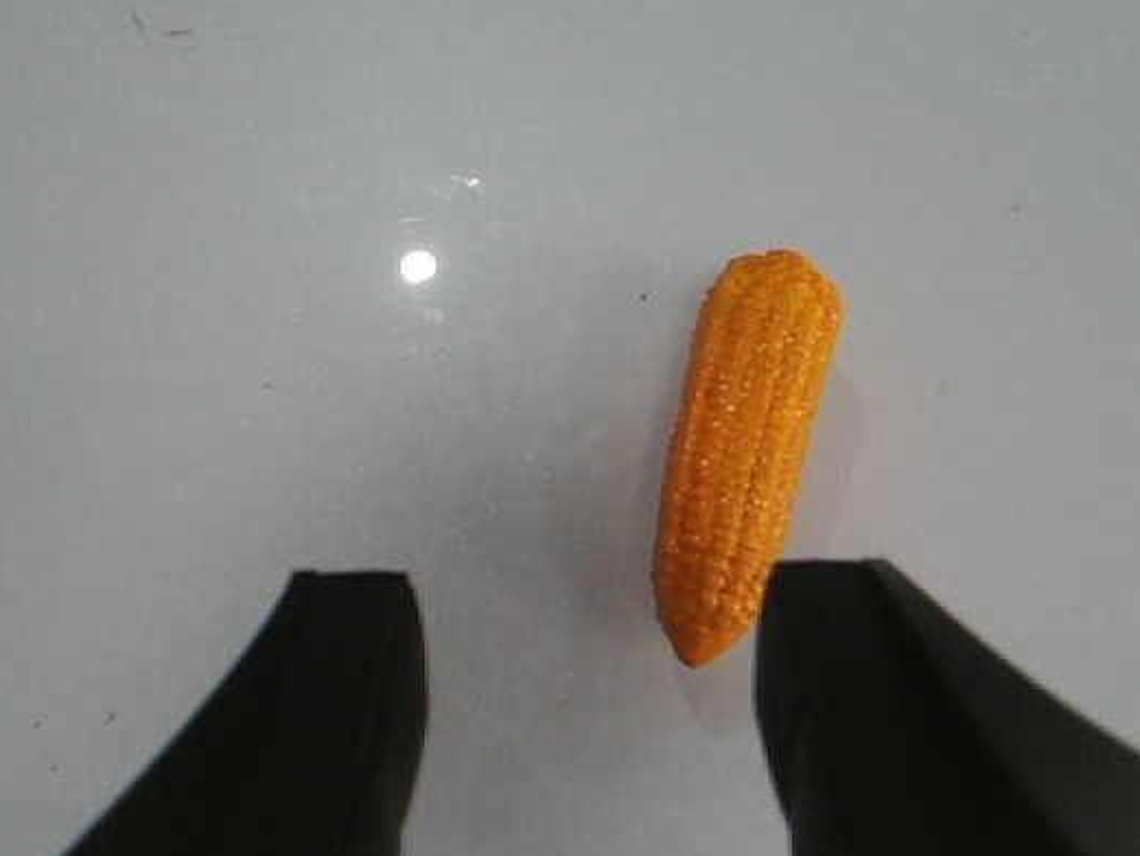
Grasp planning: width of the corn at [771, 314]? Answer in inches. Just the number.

1.6

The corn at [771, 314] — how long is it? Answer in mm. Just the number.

135

